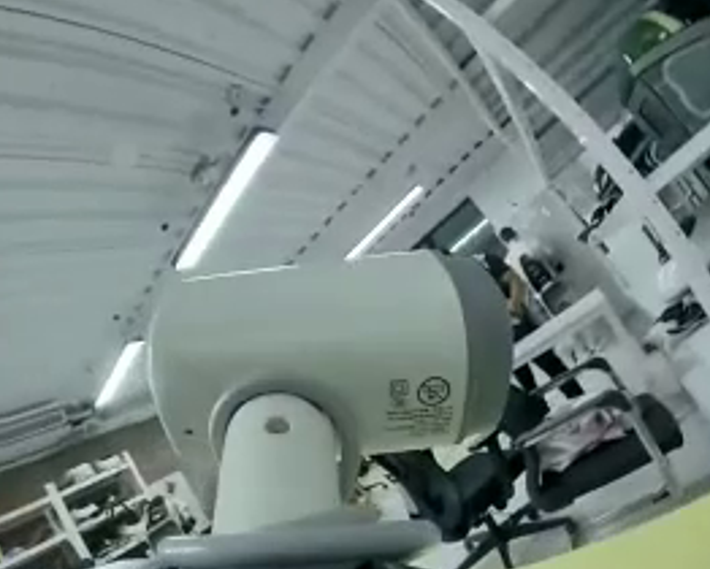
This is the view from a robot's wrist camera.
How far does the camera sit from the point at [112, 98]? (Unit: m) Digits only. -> 1.87
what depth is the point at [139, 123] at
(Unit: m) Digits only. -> 2.11
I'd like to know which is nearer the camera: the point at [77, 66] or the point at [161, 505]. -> point at [77, 66]
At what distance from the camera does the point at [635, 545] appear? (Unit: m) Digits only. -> 0.42
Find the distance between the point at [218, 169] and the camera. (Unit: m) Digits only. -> 2.31
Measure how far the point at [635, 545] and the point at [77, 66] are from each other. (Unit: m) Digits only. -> 2.43
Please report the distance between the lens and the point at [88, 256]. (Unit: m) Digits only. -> 2.59
